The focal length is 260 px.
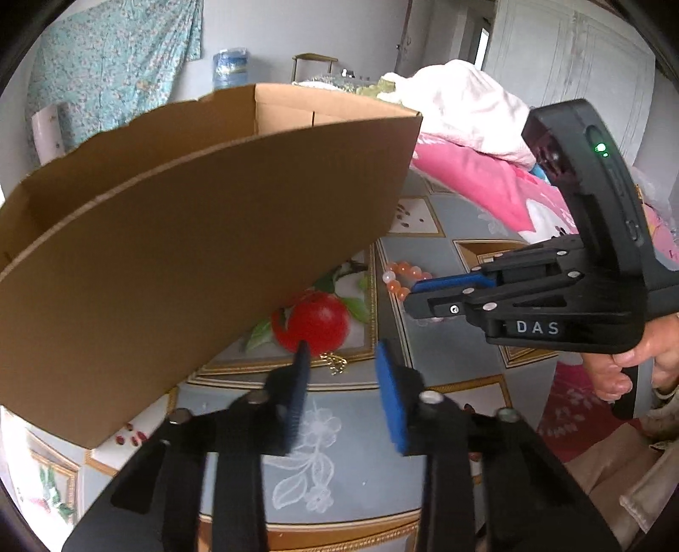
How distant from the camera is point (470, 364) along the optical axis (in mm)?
151

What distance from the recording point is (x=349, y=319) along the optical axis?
16.5 centimetres

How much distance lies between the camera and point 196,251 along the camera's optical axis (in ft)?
0.265

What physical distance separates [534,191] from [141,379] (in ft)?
1.745

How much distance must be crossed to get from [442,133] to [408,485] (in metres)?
0.532

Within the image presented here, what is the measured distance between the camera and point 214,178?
0.068 meters

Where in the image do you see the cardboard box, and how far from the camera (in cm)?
[191, 237], 7.5 cm

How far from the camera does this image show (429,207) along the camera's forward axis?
10.33 inches

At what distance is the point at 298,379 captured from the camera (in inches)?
3.55

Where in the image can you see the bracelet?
[399, 276]

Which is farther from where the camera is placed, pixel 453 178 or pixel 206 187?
pixel 453 178

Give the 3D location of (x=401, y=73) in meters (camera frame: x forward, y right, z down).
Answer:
(1.760, 0.571, -1.951)

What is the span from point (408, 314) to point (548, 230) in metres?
0.247

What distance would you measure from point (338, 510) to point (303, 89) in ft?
1.035

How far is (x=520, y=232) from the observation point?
26.0 centimetres

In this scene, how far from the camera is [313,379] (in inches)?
5.34

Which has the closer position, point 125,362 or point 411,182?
point 125,362

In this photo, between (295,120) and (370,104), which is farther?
(295,120)

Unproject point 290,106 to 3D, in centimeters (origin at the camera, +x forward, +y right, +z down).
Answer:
(22.1, -5.1, -18.6)
